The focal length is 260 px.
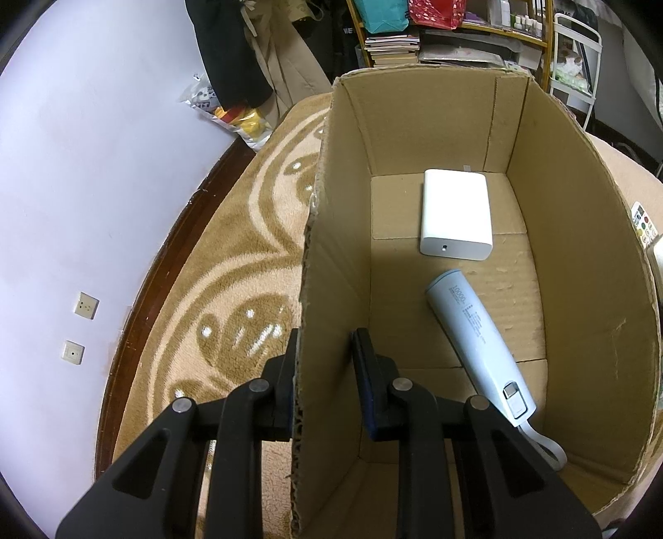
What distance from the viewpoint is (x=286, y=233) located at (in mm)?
252

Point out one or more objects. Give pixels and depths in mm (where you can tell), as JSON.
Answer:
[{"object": "pale blue cylindrical power bank", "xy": [477, 336], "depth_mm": 130}, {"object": "open cardboard box", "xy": [572, 232]}, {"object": "beige carpet", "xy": [232, 257], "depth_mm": 262}, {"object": "white power adapter", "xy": [456, 216], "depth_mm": 156}]

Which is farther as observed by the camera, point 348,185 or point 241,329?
point 241,329

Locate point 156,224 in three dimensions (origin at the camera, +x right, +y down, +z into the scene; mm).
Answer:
(-675, -181, 834)

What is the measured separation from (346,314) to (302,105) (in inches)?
16.24

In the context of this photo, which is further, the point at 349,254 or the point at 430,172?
the point at 430,172

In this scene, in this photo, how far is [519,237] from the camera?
0.533 feet

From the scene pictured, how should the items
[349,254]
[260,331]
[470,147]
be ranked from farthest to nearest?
[260,331] > [470,147] > [349,254]

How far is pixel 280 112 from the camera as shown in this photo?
2.752 feet

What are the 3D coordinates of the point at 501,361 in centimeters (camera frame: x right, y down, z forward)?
(10.2, 5.3, 11.8)

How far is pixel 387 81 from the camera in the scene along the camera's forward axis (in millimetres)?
132

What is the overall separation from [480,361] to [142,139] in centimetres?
105.7

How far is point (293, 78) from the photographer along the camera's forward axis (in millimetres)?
741

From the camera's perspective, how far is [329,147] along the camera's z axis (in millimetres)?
107

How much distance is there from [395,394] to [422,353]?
9.6 centimetres

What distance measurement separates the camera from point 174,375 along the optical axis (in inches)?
8.74

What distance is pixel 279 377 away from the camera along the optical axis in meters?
0.081

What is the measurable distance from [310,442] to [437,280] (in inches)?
4.67
